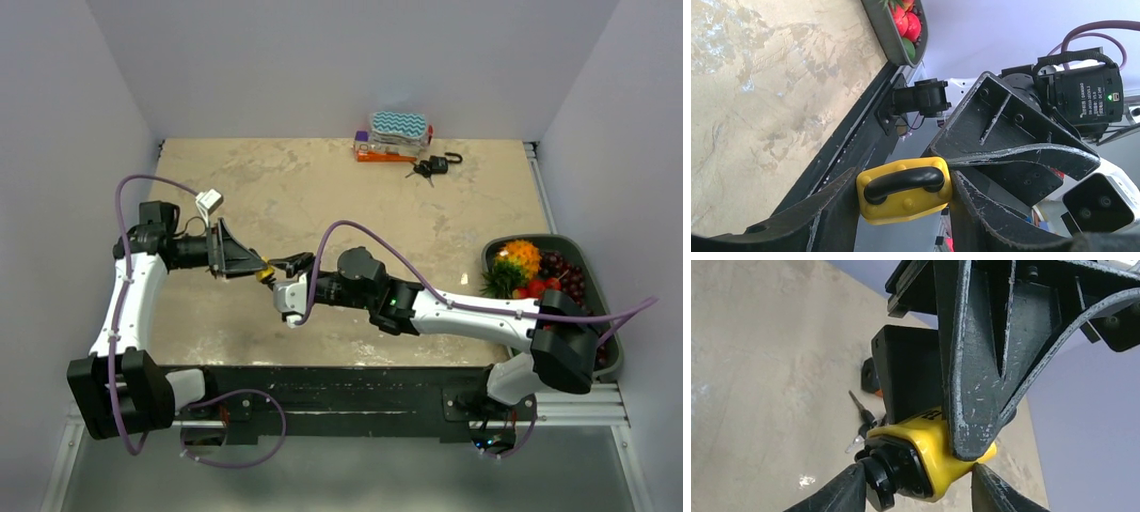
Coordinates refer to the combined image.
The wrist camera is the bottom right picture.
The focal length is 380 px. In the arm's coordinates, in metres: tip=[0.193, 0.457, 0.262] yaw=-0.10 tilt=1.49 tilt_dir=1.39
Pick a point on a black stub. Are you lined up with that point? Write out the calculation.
Black stub: at (880, 479)
Where the gripper would land if lowered vertically: (918, 471)
Gap right in the image ≈ -0.015 m
Gap up in the image ≈ -0.008 m
Image right, in the arm's axes = (cos(yaw), sin(yaw)) = (cos(-0.10), sin(-0.10)) = (0.995, -0.100)
Image up, in the arm's axes = (-sin(yaw), cos(yaw)) = (0.100, 0.995)
Move = gap right × image right + gap up × image up = -0.015 × (0.995, -0.100) + (-0.008) × (0.100, 0.995) = (-0.016, -0.006) m
Goal = tip + move = (0.193, 0.457) + (-0.016, -0.006) = (0.177, 0.451) m
Length of the move = √((-0.016)² + (-0.006)²) = 0.017 m
Lined up (within 0.02 m)? 0.017 < 0.02, so yes
